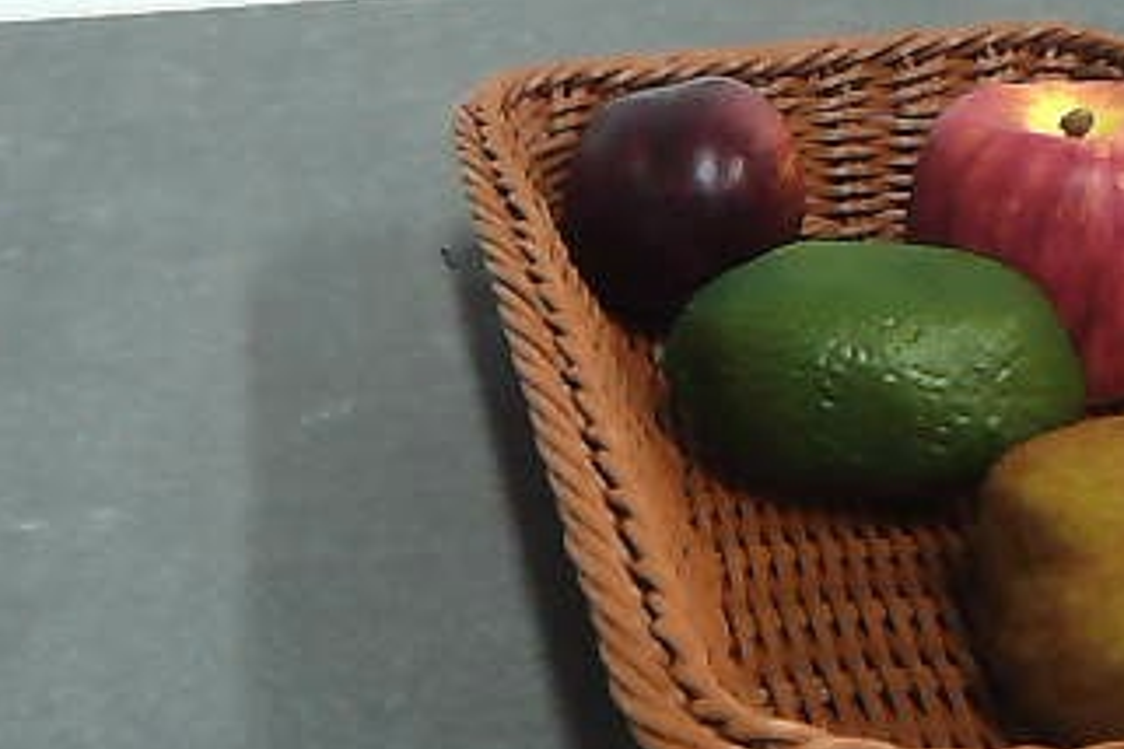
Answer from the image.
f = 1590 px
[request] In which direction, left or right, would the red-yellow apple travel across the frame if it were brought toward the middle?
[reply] left
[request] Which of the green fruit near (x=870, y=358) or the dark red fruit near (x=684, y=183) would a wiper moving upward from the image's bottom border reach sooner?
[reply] the green fruit
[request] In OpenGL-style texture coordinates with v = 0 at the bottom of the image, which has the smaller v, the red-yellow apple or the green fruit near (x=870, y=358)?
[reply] the green fruit
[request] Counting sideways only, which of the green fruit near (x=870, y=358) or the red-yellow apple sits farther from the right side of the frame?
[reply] the green fruit
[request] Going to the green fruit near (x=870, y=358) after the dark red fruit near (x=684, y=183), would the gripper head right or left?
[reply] right
